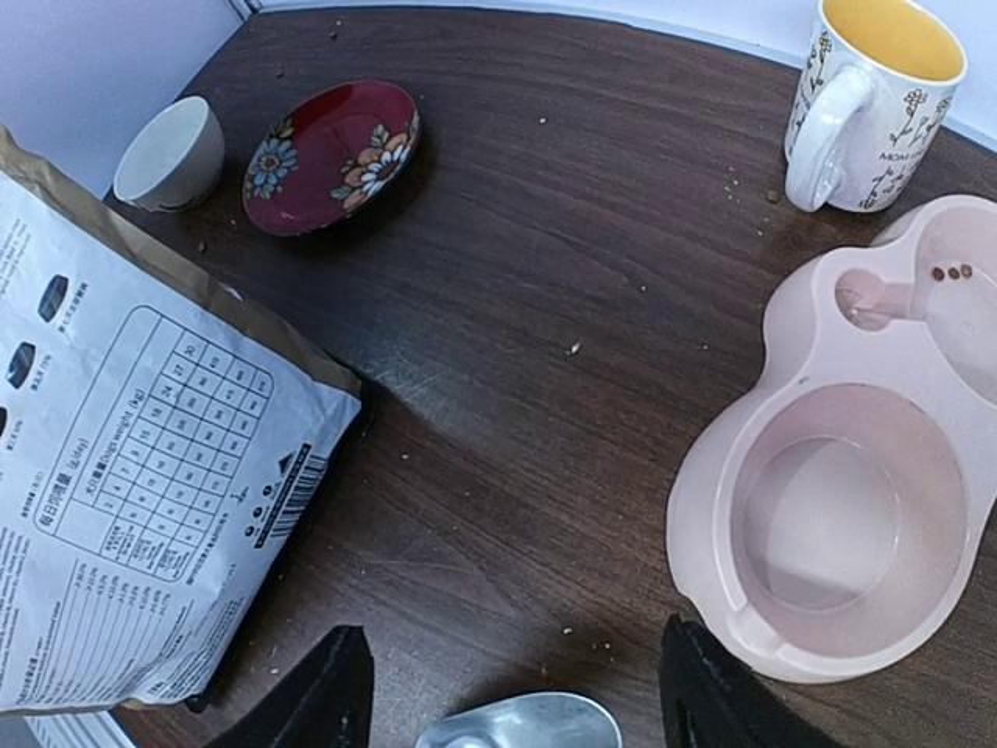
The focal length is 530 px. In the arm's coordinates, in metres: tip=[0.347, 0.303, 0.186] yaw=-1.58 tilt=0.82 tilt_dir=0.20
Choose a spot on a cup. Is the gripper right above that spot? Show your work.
Cup: pixel (181, 159)
Where the gripper would land: (587, 602)
Gap right in the picture ≈ -0.291 m
Gap up in the picture ≈ 0.308 m
Picture right, in the arm's axes = (cos(yaw), sin(yaw)) = (cos(-1.58), sin(-1.58)) = (-0.009, -1.000)
Picture up, in the arm's axes = (-sin(yaw), cos(yaw)) = (1.000, -0.009)
Move = gap right × picture right + gap up × picture up = -0.291 × (-0.009, -1.000) + 0.308 × (1.000, -0.009) = (0.311, 0.288) m
Target = tip + move = (0.347, 0.303) + (0.311, 0.288) = (0.658, 0.591) m
Length of the move = √(0.311² + 0.288²) = 0.424 m
Lined up (within 0.02 m)? 0.424 ≥ 0.02, so no
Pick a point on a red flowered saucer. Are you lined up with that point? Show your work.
Red flowered saucer: pixel (348, 141)
Where the gripper would land: (587, 602)
Gap right in the picture ≈ -0.162 m
Gap up in the picture ≈ 0.331 m
Picture right, in the arm's axes = (cos(yaw), sin(yaw)) = (cos(-1.58), sin(-1.58)) = (-0.009, -1.000)
Picture up, in the arm's axes = (-sin(yaw), cos(yaw)) = (1.000, -0.009)
Move = gap right × picture right + gap up × picture up = -0.162 × (-0.009, -1.000) + 0.331 × (1.000, -0.009) = (0.332, 0.159) m
Target = tip + move = (0.347, 0.303) + (0.332, 0.159) = (0.679, 0.462) m
Length of the move = √(0.332² + 0.159²) = 0.368 m
Lined up (within 0.02 m)? 0.368 ≥ 0.02, so no
